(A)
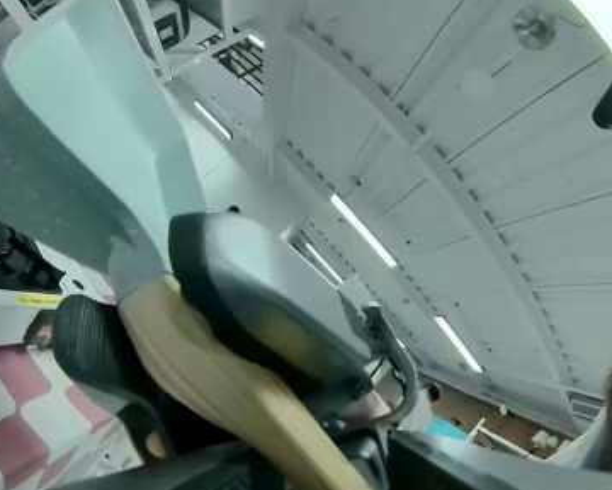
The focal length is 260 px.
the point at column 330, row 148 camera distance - 3.48 m
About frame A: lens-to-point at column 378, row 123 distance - 2.49 m
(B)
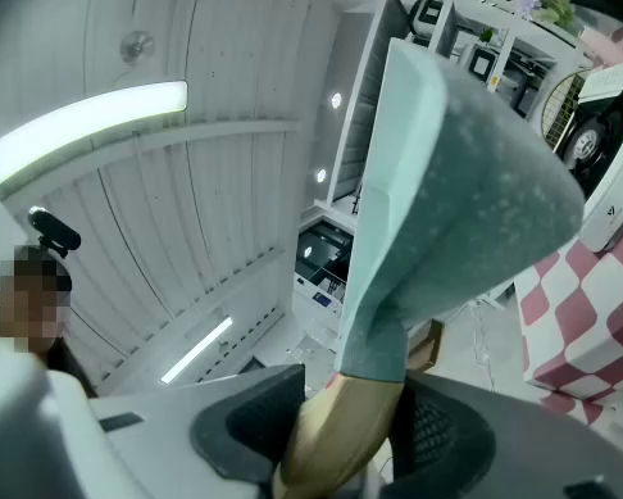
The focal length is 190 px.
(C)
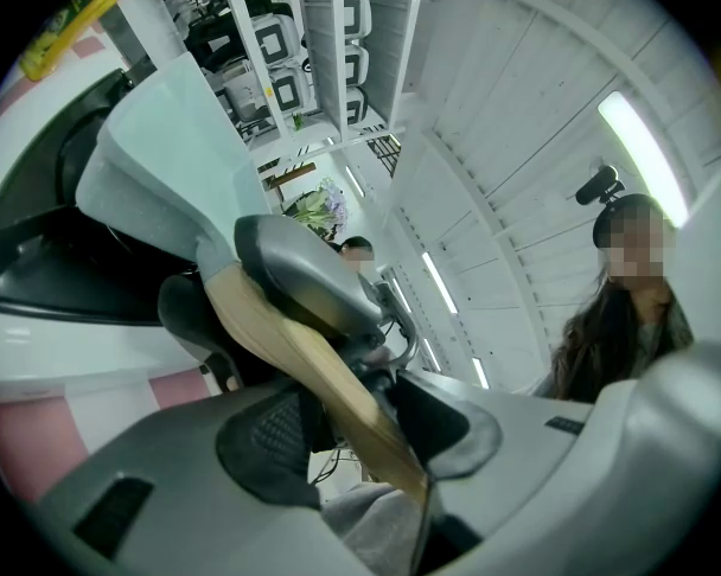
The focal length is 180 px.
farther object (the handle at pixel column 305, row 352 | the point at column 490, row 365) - the point at column 490, row 365
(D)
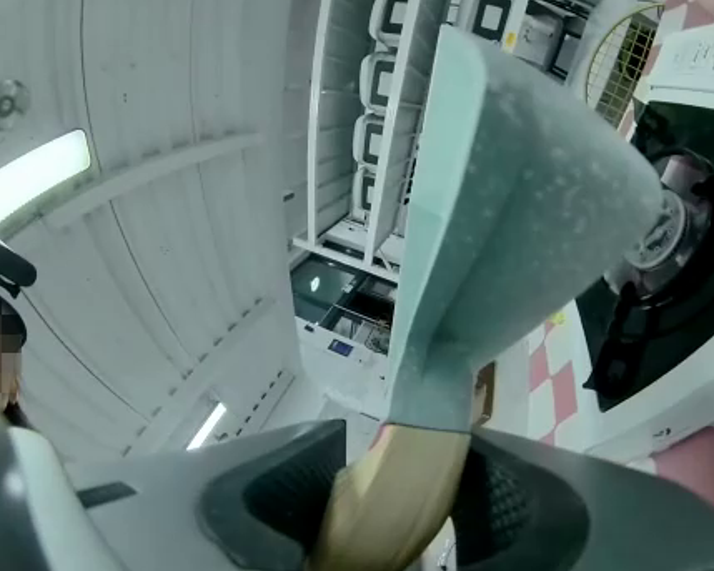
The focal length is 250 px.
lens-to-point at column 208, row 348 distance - 2.50 m
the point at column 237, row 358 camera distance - 2.94 m
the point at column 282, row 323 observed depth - 3.57 m
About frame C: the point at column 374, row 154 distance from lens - 4.20 m
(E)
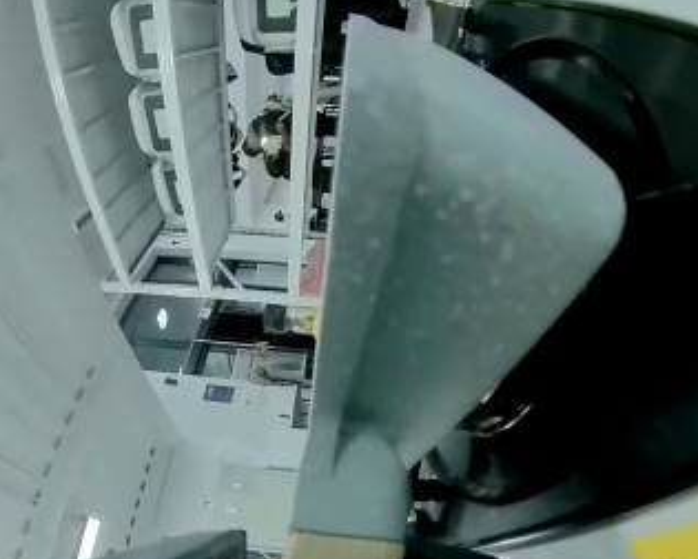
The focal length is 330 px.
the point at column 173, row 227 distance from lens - 1.89 m
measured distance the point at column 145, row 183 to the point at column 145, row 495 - 3.61 m
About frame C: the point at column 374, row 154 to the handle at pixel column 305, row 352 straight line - 5.53 m
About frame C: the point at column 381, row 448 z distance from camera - 0.07 m
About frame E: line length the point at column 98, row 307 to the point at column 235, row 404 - 2.45 m
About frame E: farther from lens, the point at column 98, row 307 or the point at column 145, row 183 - the point at column 98, row 307
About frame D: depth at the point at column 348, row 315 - 5.35 m
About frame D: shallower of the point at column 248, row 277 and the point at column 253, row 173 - the point at column 253, row 173
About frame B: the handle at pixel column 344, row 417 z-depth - 0.05 m
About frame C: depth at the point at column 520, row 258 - 1.70 m
